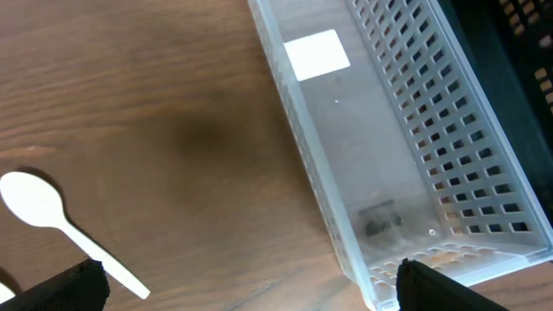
the white spoon near [33, 201] side-to-side offset from the jaws = left by 20.0 centimetres
lateral gap from the jaws to the translucent perforated plastic basket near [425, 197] = right by 16.5 centimetres
